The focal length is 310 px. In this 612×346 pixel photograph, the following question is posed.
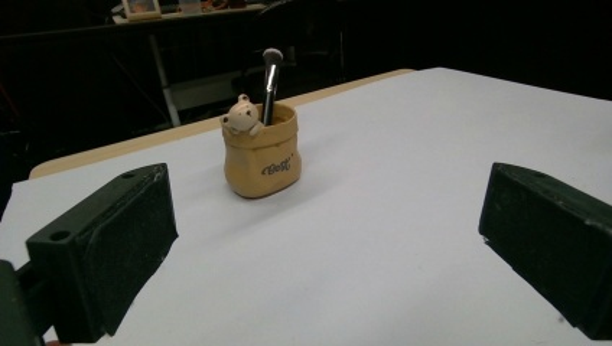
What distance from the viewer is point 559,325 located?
196 millimetres

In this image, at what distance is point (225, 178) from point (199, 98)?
1.341 meters

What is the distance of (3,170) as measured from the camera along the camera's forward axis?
1.151 meters

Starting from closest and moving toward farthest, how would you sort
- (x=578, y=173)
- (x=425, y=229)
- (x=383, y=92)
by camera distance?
(x=425, y=229) < (x=578, y=173) < (x=383, y=92)

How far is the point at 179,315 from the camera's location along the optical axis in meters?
0.212

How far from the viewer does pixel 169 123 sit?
5.876 feet

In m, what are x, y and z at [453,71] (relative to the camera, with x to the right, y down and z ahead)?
(0.326, -0.225, 0.688)

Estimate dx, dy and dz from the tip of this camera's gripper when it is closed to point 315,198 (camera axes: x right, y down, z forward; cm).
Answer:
(0.0, 2.3, 20.7)

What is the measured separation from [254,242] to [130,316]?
10.2 cm

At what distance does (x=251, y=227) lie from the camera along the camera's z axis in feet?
0.935

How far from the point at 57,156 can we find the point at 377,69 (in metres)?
1.714

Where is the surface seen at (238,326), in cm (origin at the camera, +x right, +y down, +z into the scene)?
(-4.4, 10.0, 20.4)

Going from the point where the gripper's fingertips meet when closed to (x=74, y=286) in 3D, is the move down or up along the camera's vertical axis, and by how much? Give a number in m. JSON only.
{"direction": "down", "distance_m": 0.019}

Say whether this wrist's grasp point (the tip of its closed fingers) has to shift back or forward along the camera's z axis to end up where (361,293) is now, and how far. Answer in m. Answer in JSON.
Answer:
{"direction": "forward", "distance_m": 0.110}

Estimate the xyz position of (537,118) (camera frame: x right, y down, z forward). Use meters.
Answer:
(0.340, -0.080, 0.457)

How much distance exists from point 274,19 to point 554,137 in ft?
3.176

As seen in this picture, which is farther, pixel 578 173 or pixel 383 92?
pixel 383 92

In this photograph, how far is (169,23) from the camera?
979mm

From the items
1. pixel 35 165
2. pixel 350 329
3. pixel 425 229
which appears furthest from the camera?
pixel 35 165

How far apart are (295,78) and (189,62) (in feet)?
1.864

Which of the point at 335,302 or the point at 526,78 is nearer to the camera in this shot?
the point at 335,302

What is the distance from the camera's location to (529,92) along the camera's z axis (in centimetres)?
55.1

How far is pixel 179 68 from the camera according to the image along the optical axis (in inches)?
61.13

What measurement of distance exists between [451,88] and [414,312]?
50.0cm

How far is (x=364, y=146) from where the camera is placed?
40.8cm

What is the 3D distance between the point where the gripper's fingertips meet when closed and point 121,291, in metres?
0.071

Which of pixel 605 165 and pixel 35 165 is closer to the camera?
pixel 605 165
